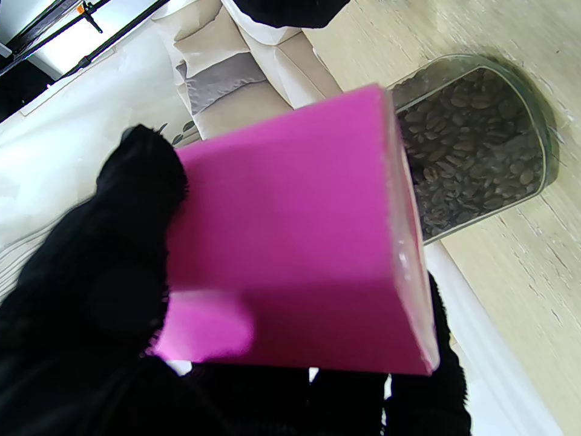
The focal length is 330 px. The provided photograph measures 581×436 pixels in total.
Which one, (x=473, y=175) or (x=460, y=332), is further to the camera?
(x=460, y=332)

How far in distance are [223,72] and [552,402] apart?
0.876m

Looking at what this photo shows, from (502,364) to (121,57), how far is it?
1.176 meters

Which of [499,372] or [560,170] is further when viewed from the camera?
[499,372]

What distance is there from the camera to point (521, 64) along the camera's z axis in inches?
7.85

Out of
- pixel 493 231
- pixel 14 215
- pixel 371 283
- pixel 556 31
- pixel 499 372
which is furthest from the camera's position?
pixel 14 215

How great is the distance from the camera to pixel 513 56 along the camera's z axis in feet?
0.662

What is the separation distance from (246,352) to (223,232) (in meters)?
0.037

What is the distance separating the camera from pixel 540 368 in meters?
0.415

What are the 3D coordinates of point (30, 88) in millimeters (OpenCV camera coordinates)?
(-2381, -1192, 2823)

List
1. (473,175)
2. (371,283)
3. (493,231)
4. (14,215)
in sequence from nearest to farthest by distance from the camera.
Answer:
(371,283) < (473,175) < (493,231) < (14,215)

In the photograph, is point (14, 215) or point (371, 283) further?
point (14, 215)

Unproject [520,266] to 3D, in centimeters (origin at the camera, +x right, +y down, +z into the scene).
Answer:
(21.8, 4.6, 33.4)

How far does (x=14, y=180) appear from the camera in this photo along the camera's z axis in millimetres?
927

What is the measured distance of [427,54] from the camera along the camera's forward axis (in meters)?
0.292

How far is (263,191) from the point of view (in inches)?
3.46

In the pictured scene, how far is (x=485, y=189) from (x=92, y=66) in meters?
1.174

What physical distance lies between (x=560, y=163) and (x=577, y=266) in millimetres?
86

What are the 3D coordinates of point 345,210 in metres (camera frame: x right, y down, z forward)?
(0.012, -0.002, 0.078)

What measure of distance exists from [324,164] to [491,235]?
340 mm

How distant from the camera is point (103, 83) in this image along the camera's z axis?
948 millimetres

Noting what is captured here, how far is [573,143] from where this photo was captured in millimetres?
194

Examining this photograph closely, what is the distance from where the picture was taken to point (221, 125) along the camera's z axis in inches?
29.35
